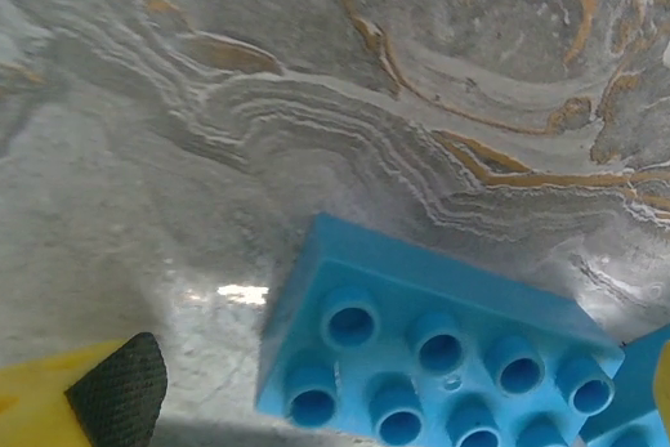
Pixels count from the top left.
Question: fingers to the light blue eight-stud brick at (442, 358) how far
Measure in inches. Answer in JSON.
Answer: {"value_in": 0.4}

